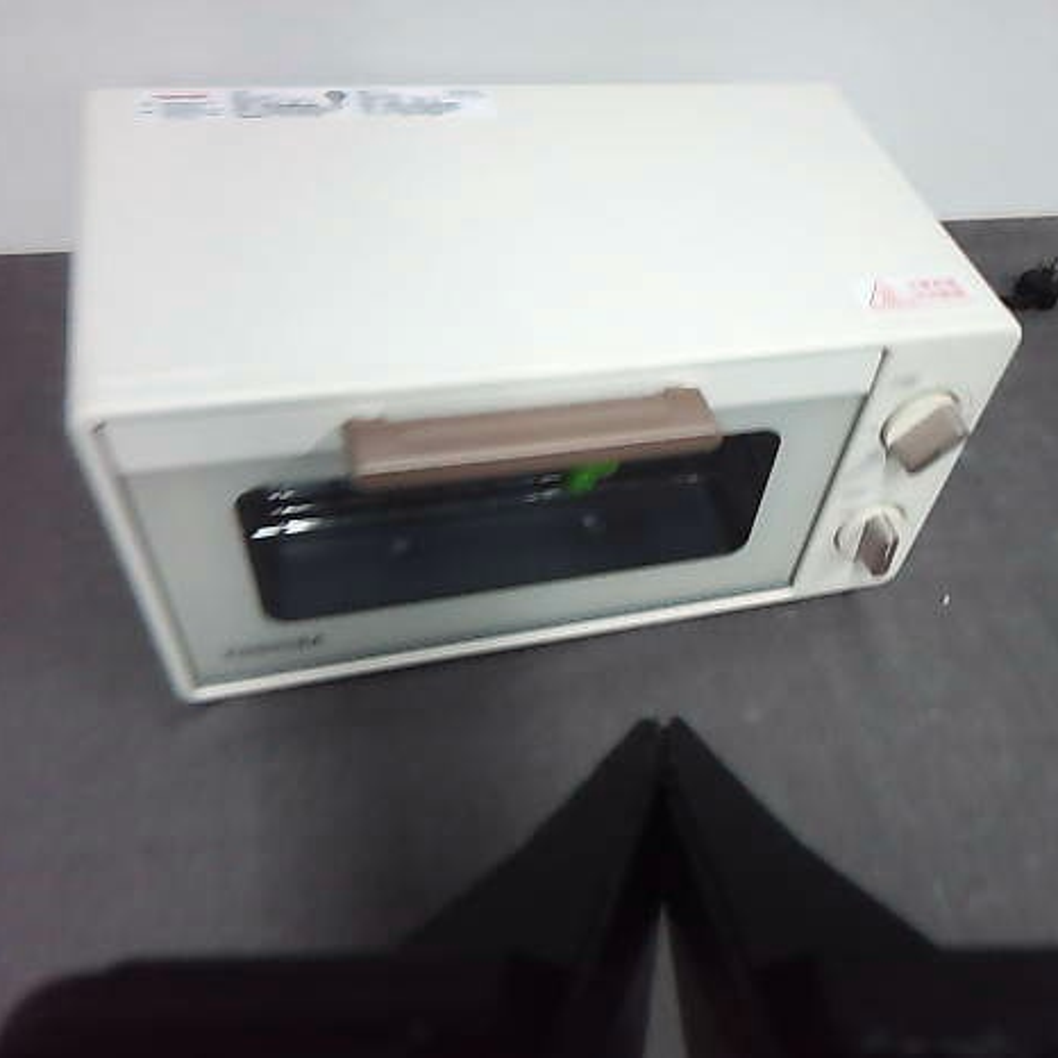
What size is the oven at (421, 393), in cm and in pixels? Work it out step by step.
Real size ≈ 35.4 cm
Edge pixels: (66, 397), (995, 387)
Size in the image = √((995 - 66)² + (397 - 387)²) = 929 px
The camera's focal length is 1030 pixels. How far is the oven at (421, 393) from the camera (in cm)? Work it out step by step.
Distance = focal length · real size / size in the image = 1030 · 35.4 / 929 = 39.2 cm
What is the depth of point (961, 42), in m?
0.75
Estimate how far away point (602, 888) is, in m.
0.09
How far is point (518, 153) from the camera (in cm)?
45.5
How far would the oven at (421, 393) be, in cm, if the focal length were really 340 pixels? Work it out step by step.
Distance = focal length · real size / size in the image = 340 · 35.4 / 929 = 13.0 cm
